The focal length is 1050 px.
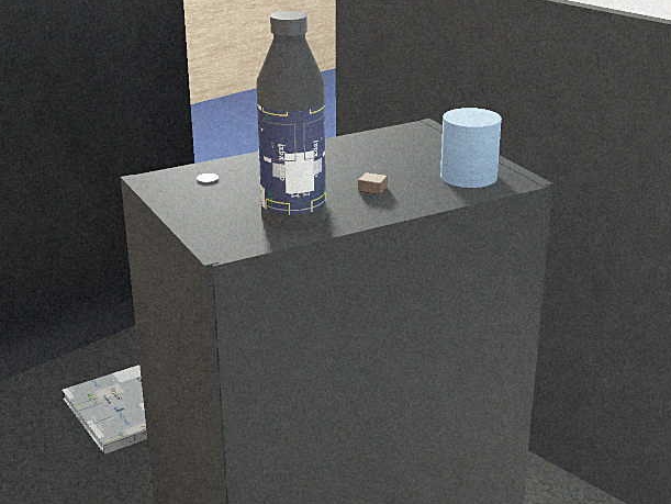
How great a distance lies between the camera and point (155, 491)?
3.835 ft

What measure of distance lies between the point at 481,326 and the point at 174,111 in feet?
2.580

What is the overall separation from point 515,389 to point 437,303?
162 millimetres

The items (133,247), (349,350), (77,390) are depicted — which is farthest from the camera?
(77,390)

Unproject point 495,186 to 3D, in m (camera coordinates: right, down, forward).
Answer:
(0.151, -0.062, 0.989)

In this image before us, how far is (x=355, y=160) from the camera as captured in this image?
3.442ft

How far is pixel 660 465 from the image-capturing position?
151.3 cm

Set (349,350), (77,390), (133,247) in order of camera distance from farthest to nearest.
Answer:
(77,390), (133,247), (349,350)

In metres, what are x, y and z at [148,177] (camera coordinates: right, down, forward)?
(-0.180, -0.072, 1.013)

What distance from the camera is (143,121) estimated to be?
1.599 metres

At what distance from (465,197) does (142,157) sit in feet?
2.561

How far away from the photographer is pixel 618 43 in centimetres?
134.8

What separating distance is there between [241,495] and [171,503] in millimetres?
188

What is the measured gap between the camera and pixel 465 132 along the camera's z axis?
3.159 feet

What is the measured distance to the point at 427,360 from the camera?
99.9cm

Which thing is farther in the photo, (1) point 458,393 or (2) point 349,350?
(1) point 458,393

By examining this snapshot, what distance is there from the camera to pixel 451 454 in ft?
3.502

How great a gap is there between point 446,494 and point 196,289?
383 mm

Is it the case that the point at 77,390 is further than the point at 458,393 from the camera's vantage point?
Yes

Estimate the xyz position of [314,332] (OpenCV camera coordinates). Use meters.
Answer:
(-0.018, 0.070, 0.920)

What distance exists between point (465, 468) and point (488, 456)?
1.15 inches

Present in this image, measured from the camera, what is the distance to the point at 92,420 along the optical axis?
136.1 centimetres
